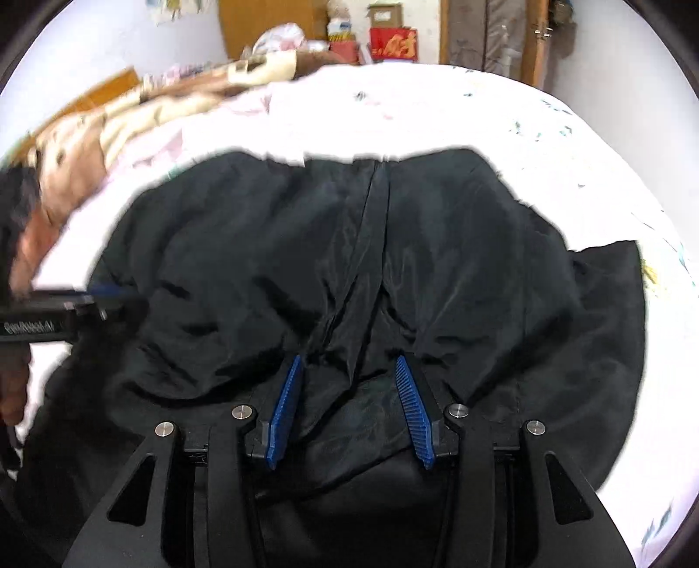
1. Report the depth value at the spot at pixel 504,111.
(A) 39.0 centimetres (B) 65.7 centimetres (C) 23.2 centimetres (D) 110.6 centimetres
(A)
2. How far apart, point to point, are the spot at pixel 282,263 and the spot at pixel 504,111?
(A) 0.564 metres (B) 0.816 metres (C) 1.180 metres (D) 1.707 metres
(A)
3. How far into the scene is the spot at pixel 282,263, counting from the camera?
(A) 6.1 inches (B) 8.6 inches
(A)
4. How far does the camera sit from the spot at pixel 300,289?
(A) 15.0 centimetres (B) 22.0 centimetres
(A)
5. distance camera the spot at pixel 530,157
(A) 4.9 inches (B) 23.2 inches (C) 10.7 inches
(C)
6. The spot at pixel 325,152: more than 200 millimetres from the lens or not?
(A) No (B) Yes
(B)
